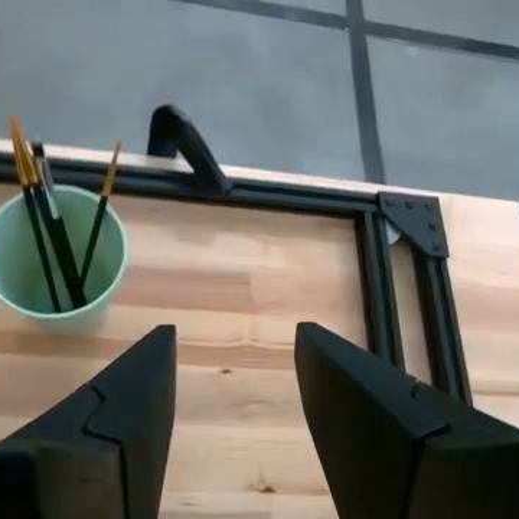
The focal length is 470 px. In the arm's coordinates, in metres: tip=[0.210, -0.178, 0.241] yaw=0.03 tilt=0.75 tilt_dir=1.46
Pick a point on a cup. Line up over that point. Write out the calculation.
Cup: at (52, 267)
Going straight down, the gripper lands at: (171, 414)
Offset right in the image ≈ -0.087 m
Offset up in the image ≈ 0.092 m
Image right, in the arm's axes = (cos(yaw), sin(yaw)) = (cos(0.03), sin(0.03)) = (1.000, 0.030)
Image up, in the arm's axes = (-sin(yaw), cos(yaw)) = (-0.030, 1.000)
Move = offset right × image right + offset up × image up = -0.087 × (1.000, 0.030) + 0.092 × (-0.030, 1.000) = (-0.090, 0.089) m
Target = tip + move = (0.210, -0.178) + (-0.090, 0.089) = (0.120, -0.089) m
Distance to move = √((-0.090)² + 0.089²) = 0.127 m
Lined up before the move (within 0.02 m)? 0.127 ≥ 0.02, so no
